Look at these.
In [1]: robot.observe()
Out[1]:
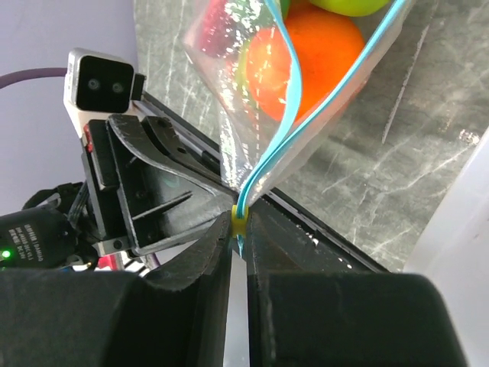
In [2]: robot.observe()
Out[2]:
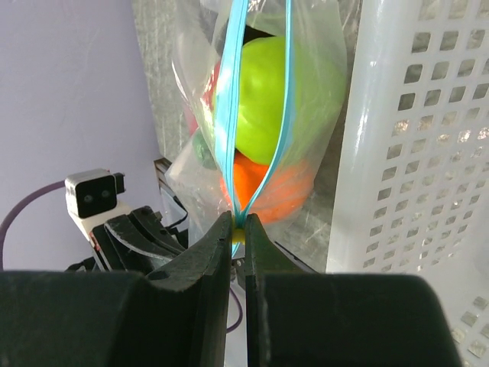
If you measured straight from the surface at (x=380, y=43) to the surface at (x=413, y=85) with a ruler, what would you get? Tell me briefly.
Approximately 2.1 cm.

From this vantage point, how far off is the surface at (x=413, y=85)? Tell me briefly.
Its depth is about 11.0 cm.

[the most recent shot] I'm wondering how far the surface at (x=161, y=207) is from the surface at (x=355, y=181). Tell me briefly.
Roughly 71.4 cm.

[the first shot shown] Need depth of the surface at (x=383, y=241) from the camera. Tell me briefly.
It's about 26.3 cm away.

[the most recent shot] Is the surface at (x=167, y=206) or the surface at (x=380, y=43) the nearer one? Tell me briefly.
Pretty sure it's the surface at (x=380, y=43).

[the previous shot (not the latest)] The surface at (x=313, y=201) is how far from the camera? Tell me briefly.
The camera is 31.7 cm from the surface at (x=313, y=201).

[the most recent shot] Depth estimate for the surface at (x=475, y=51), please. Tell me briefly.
The surface at (x=475, y=51) sits about 11.4 cm away.

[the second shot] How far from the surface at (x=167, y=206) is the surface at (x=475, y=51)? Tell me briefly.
It's about 72.0 cm.

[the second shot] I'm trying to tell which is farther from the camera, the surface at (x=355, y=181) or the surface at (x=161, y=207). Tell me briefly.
Probably the surface at (x=161, y=207).

